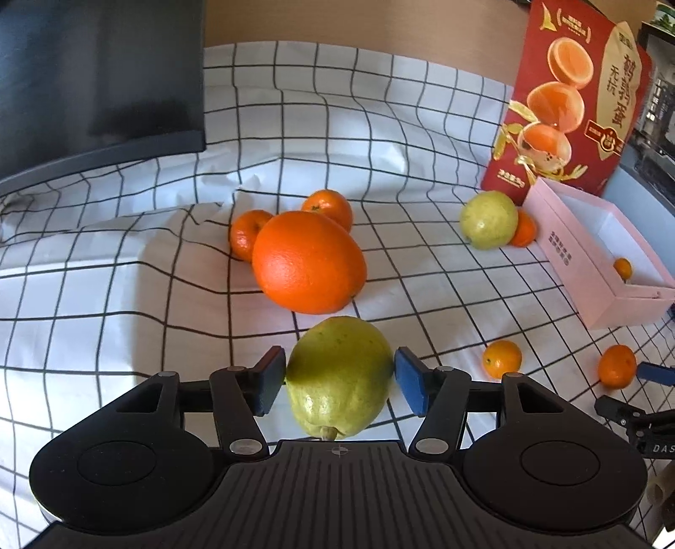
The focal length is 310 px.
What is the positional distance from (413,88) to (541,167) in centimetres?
20.9

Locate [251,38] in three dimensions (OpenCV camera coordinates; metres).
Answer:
(-0.096, -0.265, 0.265)

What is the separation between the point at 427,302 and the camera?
10.09 inches

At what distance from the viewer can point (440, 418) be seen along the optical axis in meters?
0.07

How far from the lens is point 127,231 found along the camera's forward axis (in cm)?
20.2

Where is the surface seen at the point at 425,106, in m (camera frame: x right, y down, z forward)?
(0.117, -0.232, 0.369)

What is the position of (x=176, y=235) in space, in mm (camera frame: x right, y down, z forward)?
(-125, -34, 222)

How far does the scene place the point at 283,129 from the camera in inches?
11.99

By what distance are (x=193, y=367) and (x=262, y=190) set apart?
18.8 cm

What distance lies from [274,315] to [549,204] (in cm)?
34.4

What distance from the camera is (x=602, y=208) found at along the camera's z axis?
1.201 ft

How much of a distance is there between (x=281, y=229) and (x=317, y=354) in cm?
10.1

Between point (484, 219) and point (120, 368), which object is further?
point (484, 219)

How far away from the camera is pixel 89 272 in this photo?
0.565 ft

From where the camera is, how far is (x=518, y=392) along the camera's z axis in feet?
0.25

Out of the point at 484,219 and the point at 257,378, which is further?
the point at 484,219

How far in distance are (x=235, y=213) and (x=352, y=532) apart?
0.28 meters

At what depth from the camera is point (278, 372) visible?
0.402ft

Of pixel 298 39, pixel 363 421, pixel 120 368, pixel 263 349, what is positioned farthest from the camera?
pixel 298 39

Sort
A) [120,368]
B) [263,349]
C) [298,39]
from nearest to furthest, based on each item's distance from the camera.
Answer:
[120,368]
[263,349]
[298,39]

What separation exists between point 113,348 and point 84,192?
0.784ft

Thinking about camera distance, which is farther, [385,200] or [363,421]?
[385,200]

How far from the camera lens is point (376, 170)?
0.33 m
